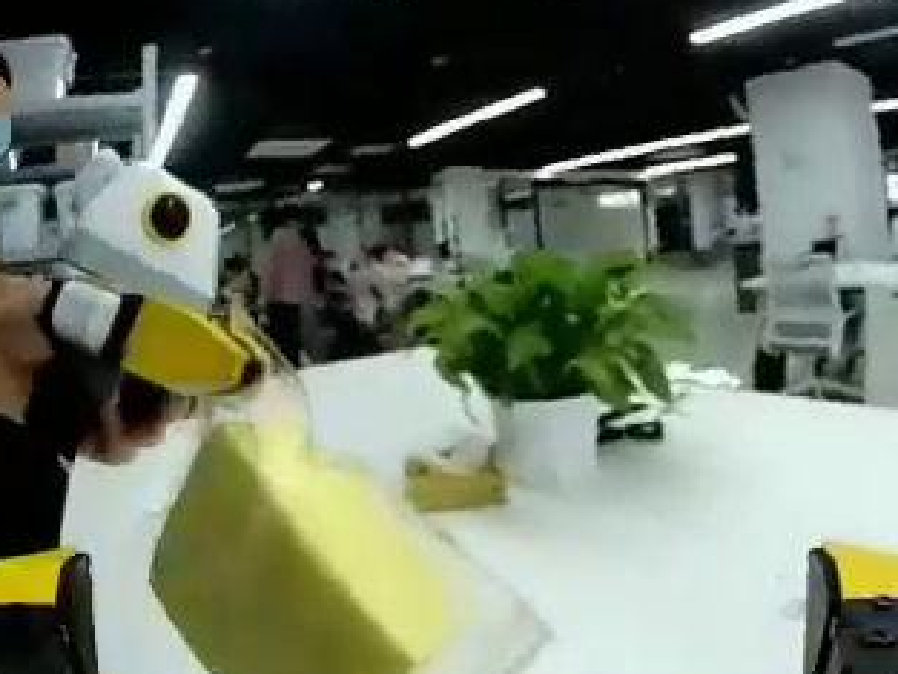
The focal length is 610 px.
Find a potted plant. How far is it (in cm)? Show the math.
Position in the image: (560, 334)
Endpoints: (492, 399), (652, 293)
Size in the image = √((652 - 492)² + (399 - 293)²) = 192 px
Physical size ≈ 24.8 cm
Distance = focal length · physical size / size in the image = 610 · 24.8 / 192 = 78.8 cm
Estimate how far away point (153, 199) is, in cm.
25.7
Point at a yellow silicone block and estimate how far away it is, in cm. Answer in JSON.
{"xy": [299, 583], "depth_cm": 13.0}
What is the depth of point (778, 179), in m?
4.648
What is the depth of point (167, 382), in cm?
16.9
